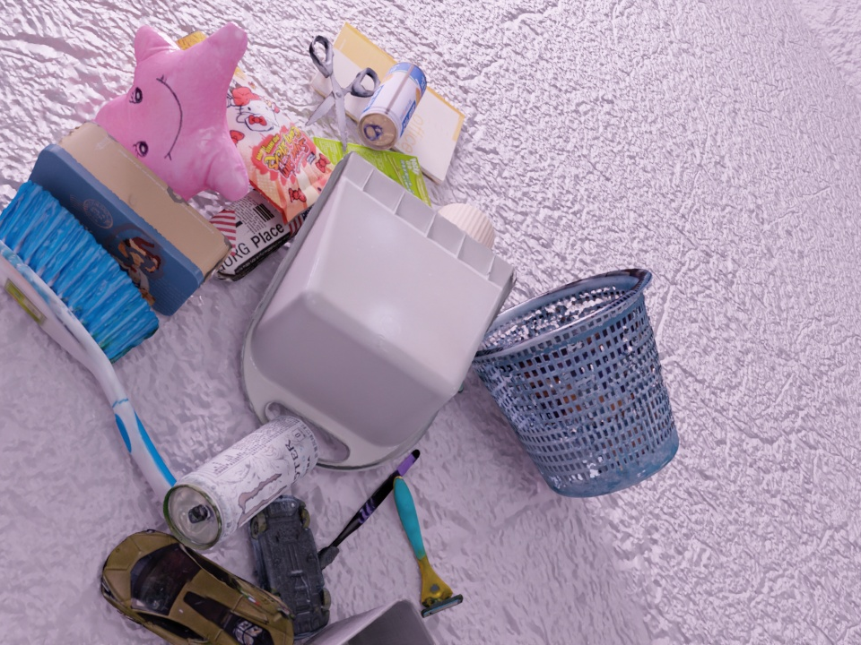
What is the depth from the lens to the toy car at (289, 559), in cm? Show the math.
Edge pixels: (272, 502), (307, 638)
Physical size parallel to the image plane ≈ 12.0 cm
Size in the image = √((307 - 272)² + (638 - 502)²) = 140 px
Focal length ≈ 820 px
Distance from the camera = focal length × physical size / size in the image = 820 × 12.0 / 140 = 70.3 cm
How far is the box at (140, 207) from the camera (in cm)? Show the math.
Edge pixels: (49, 145), (195, 291)
Physical size parallel to the image plane ≈ 18.0 cm
Size in the image = √((195 - 49)² + (291 - 145)²) = 206 px
Distance from the camera = focal length × physical size / size in the image = 820 × 18.0 / 206 = 71.7 cm
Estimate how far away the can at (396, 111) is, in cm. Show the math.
Edge pixels: (415, 65), (368, 146)
Physical size parallel to the image plane ≈ 11.3 cm
Size in the image = √((415 - 368)² + (146 - 65)²) = 94 px
Distance from the camera = focal length × physical size / size in the image = 820 × 11.3 / 94 = 98.6 cm
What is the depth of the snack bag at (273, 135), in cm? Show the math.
Edge pixels: (227, 99), (318, 197)
Physical size parallel to the image plane ≈ 13.6 cm
Size in the image = √((318 - 227)² + (197 - 99)²) = 134 px
Distance from the camera = focal length × physical size / size in the image = 820 × 13.6 / 134 = 83.2 cm
